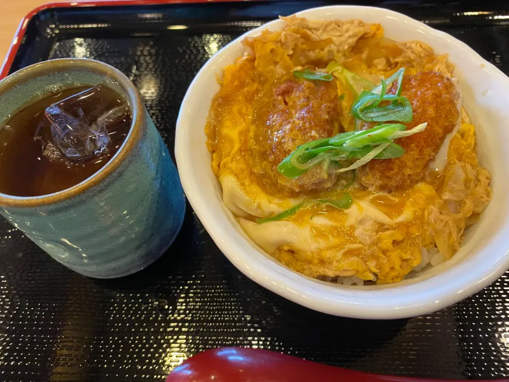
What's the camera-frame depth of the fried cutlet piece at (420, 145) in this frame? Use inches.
The camera is 9.3in from the fried cutlet piece at (420, 145).
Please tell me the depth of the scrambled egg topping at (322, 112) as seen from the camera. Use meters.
It's roughly 0.245m from the lens.
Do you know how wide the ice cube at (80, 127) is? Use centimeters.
roughly 3.2cm
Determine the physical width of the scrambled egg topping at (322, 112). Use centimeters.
About 12.6cm across.
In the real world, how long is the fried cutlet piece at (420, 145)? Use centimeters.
About 6.1cm.
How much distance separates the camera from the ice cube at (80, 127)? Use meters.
0.237m from the camera.
